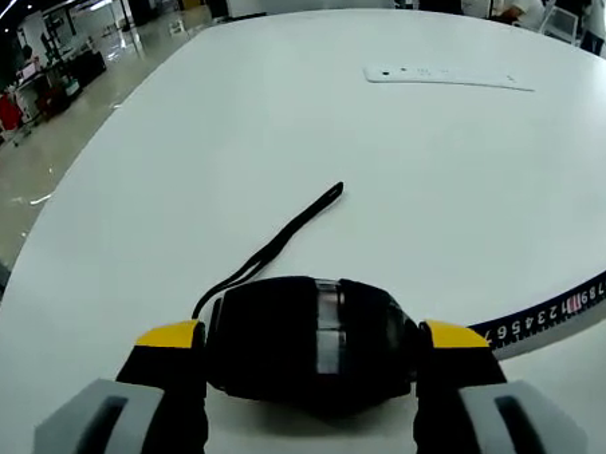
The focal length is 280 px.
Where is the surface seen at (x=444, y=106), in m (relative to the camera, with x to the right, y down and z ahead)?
(0.175, -0.147, 0.298)

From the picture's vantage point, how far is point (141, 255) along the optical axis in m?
0.218

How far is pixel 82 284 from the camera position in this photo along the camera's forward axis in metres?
0.205

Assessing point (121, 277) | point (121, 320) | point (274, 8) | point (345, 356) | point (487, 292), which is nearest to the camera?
point (345, 356)

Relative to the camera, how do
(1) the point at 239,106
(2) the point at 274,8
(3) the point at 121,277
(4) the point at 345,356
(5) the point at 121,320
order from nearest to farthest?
(4) the point at 345,356, (5) the point at 121,320, (3) the point at 121,277, (1) the point at 239,106, (2) the point at 274,8

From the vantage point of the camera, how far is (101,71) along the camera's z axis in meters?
3.176

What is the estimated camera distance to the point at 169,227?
0.768 feet

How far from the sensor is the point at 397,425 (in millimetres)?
123

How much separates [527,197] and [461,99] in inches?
7.02

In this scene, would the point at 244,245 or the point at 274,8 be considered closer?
the point at 244,245

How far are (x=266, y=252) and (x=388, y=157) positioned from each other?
0.472 feet

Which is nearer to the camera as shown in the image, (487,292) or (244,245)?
(487,292)

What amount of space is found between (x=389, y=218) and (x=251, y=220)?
0.356ft

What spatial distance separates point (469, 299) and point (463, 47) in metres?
0.563

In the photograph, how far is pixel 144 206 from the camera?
0.837 ft

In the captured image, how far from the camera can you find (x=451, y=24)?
1.891ft

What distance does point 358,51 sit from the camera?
0.439m

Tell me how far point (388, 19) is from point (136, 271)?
2.736 feet

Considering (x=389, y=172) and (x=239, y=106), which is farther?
(x=239, y=106)

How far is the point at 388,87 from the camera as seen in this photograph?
1.112 ft

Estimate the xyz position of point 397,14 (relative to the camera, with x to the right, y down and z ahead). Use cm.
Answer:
(29.2, -66.3, 66.8)

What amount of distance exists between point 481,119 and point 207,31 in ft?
3.121

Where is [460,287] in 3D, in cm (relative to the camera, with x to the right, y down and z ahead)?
(10.4, 4.2, 16.6)
